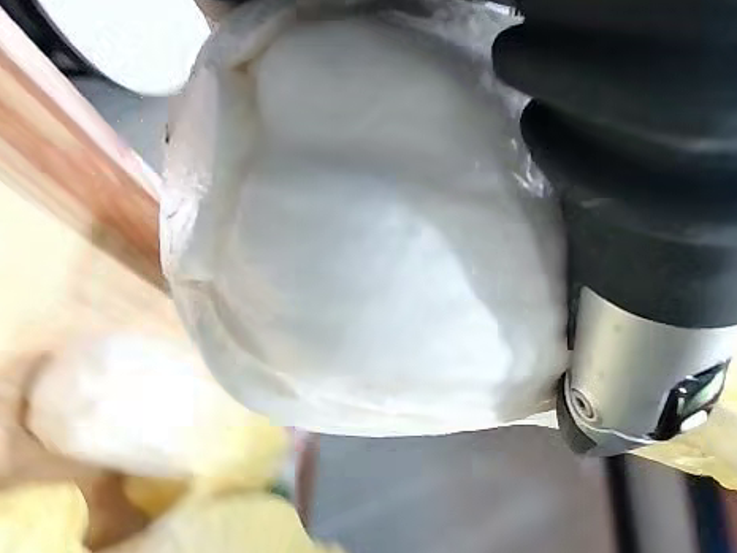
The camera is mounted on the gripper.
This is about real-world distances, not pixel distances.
what is distance between the spot at pixel <572, 146> and the spot at pixel <668, 301> -> 1.2 inches
Are the camera and the spot at pixel <504, 56> less than 2 inches apart? -> No
Find the depth of the spot at pixel <322, 327>. -> 3.5 inches
